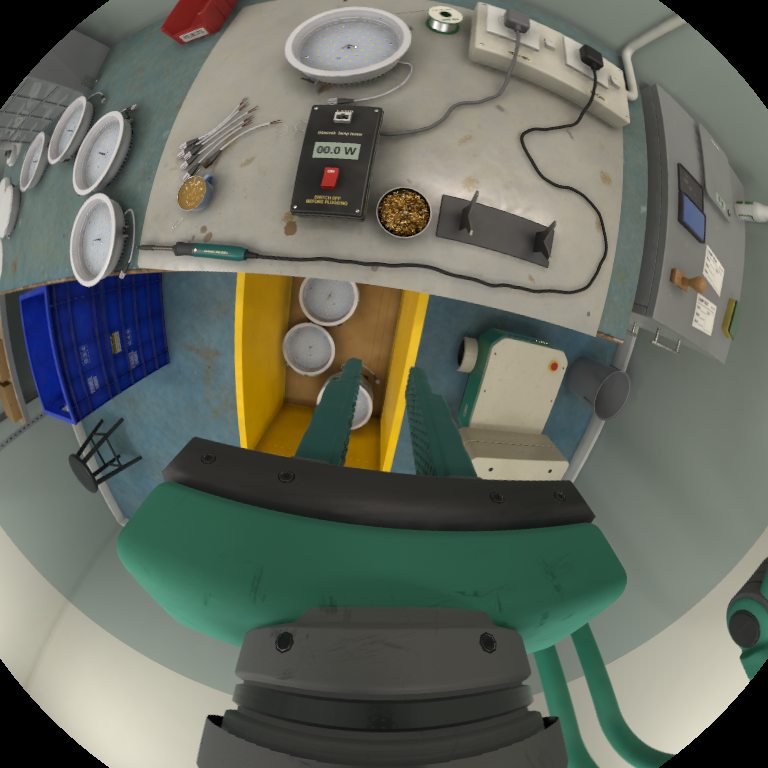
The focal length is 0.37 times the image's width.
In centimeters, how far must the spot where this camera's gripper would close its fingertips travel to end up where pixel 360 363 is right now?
2.4

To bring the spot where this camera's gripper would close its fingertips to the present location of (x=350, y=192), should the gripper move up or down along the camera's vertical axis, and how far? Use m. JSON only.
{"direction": "up", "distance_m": 0.212}

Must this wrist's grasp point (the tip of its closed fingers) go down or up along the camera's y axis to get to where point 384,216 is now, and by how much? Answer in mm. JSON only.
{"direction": "up", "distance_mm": 193}

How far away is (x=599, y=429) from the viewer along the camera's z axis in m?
1.235

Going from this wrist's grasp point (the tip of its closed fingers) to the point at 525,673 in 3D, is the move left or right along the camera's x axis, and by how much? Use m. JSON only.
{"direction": "right", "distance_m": 0.025}

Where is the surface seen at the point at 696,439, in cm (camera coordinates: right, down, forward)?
(123.5, 21.9, 61.5)

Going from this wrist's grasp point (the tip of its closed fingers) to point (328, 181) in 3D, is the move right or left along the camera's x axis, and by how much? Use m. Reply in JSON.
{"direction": "left", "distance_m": 0.062}

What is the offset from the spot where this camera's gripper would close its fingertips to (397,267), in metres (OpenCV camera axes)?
(0.017, -0.144, 0.134)

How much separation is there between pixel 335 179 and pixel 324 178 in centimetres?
1.3

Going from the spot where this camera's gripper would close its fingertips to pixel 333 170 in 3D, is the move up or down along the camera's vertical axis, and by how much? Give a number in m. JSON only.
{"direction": "up", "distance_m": 0.236}

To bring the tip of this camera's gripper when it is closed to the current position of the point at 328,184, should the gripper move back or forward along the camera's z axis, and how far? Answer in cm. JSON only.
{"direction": "forward", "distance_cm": 5.0}

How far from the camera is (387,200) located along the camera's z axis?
28.9 cm

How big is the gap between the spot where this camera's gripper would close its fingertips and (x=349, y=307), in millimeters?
637

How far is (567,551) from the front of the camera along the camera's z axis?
53 mm

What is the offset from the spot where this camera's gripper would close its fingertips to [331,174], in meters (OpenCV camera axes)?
(-0.059, -0.232, 0.049)

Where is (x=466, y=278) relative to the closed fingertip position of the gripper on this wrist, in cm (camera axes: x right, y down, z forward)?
(10.8, -13.4, 13.6)

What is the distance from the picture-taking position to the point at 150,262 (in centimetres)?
32.3

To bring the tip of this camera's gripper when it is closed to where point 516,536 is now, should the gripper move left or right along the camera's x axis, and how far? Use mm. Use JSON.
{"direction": "right", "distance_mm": 33}

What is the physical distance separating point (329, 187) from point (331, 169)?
0.077 feet
